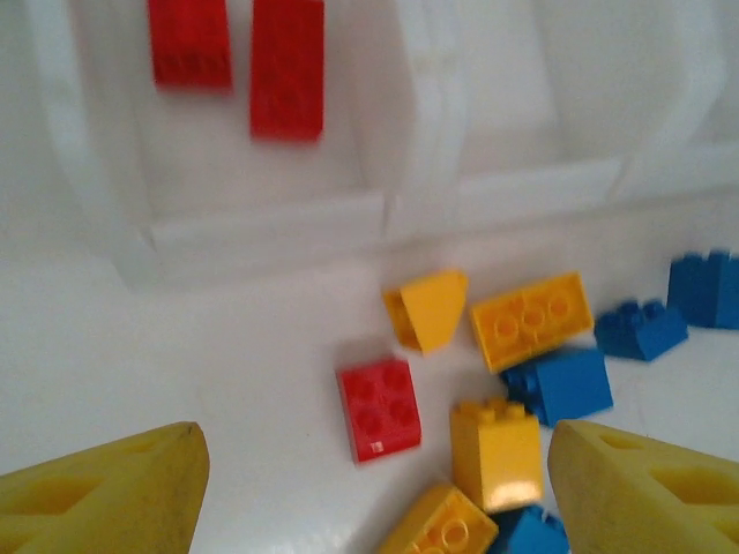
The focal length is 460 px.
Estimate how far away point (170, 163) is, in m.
0.205
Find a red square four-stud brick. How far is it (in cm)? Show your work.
Location: (380, 406)
Edges: (370, 363), (390, 455)
Size in pixels = √((390 − 370)² + (455 − 363)²) = 94 px
True size ≈ 4.4 cm
Depth = focal length × true size ÷ size in pixels = 460 × 4.4 ÷ 94 = 21.5 cm
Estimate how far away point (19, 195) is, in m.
0.190
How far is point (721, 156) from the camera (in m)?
0.234
